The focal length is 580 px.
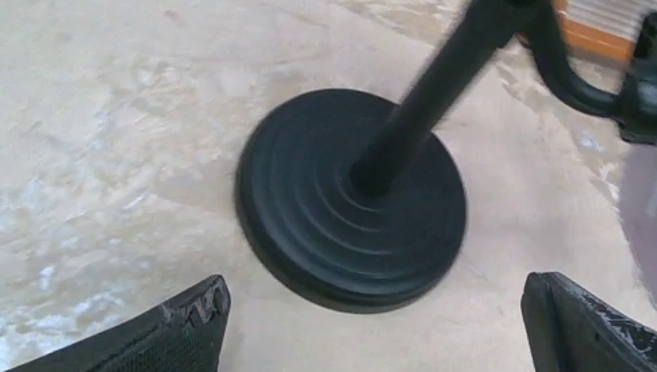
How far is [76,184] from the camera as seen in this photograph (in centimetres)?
24.6

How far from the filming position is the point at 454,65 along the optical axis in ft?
0.62

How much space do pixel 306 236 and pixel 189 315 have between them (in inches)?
4.87

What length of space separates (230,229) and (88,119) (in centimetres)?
7.5

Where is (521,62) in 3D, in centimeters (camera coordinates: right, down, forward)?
(12.8, -8.2, 37.2)

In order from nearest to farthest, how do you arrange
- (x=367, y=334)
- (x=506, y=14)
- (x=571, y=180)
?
(x=506, y=14) < (x=367, y=334) < (x=571, y=180)

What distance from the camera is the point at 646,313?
0.30 meters

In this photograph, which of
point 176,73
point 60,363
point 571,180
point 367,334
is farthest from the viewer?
point 571,180

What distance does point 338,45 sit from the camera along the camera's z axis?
327 mm

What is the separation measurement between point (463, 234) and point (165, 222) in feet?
0.44

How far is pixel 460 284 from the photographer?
0.28m

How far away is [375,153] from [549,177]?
14.0 cm

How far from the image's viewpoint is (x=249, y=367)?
232mm

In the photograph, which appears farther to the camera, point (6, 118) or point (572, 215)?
point (572, 215)

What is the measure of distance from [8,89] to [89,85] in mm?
29

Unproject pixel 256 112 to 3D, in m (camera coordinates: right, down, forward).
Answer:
(-0.033, -0.035, 0.288)

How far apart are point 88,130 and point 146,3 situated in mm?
78

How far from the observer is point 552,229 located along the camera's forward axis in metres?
0.31

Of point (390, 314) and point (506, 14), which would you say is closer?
point (506, 14)

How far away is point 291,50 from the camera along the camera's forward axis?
1.031 ft

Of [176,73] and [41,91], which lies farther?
[176,73]

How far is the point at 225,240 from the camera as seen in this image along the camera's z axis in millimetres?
253

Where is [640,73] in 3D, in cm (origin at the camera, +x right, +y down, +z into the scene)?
(9.4, -3.4, 16.3)
